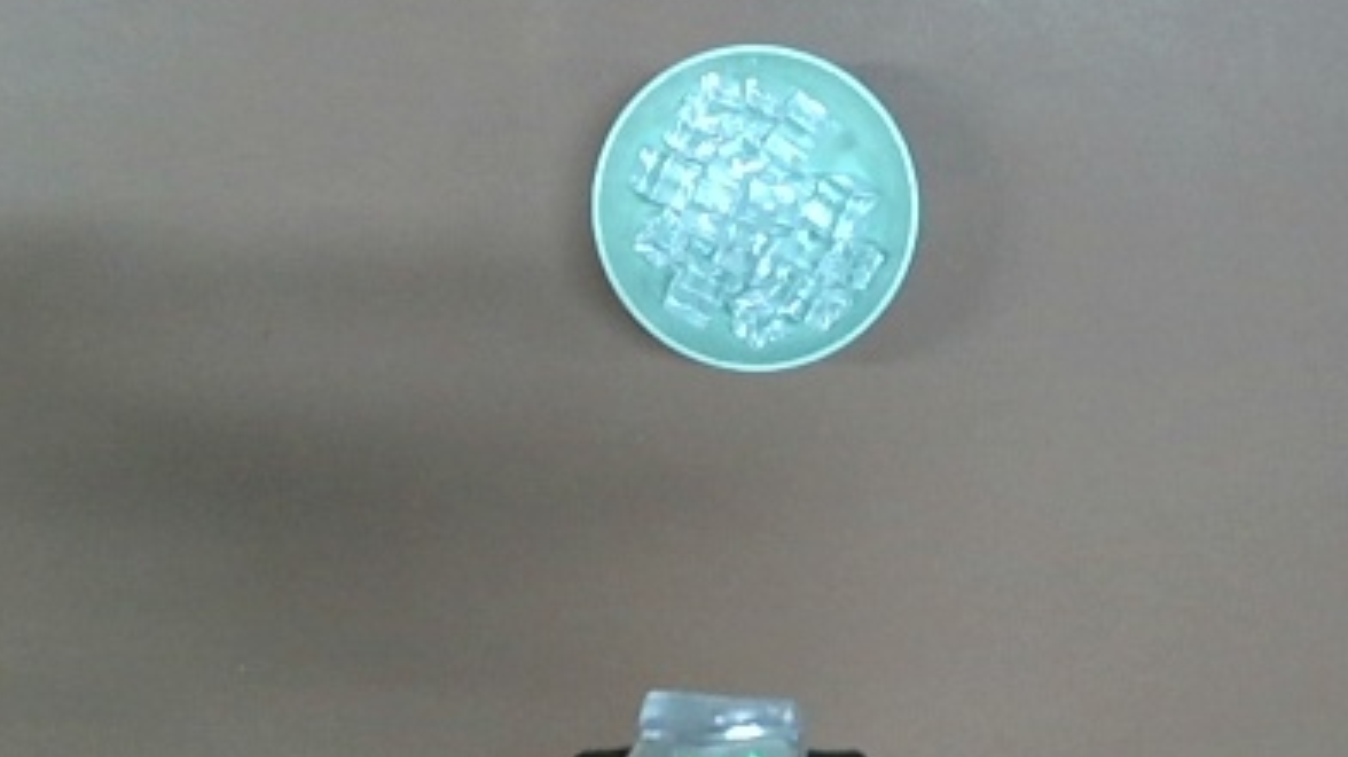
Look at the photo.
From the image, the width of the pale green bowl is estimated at 0.137 meters.
